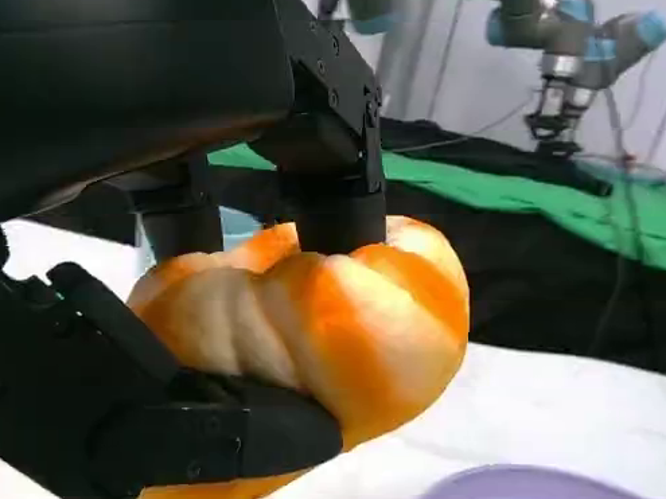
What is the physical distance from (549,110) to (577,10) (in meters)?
0.188

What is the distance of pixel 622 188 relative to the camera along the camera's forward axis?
107.5cm

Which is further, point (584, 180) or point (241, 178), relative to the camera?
point (584, 180)

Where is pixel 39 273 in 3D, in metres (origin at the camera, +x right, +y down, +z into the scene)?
(-0.249, 0.021, 0.434)

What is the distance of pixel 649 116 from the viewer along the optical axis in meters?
1.730

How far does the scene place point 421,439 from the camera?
336 millimetres

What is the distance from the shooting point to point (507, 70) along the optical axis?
1.890m

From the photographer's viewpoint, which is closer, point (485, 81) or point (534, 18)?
point (534, 18)

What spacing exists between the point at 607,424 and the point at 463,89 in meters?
1.701

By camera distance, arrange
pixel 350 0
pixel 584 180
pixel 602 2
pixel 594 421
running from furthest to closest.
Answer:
1. pixel 602 2
2. pixel 350 0
3. pixel 584 180
4. pixel 594 421

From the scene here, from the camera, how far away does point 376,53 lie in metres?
1.538

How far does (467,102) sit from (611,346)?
1.397 meters

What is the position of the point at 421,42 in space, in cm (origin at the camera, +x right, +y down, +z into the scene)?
(24.7, -58.4, 151.1)

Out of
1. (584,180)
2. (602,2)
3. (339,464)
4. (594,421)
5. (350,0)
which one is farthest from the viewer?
(602,2)

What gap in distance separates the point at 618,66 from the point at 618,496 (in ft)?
3.751

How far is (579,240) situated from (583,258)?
0.082 ft

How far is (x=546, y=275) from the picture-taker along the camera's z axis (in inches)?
27.73

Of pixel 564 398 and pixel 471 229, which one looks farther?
pixel 471 229

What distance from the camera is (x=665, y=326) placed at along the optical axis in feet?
2.276

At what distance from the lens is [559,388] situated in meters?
0.449

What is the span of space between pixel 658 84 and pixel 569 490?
1794 millimetres

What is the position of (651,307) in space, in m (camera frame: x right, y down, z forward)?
(0.406, 0.074, 0.693)

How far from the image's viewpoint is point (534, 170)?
0.998 m
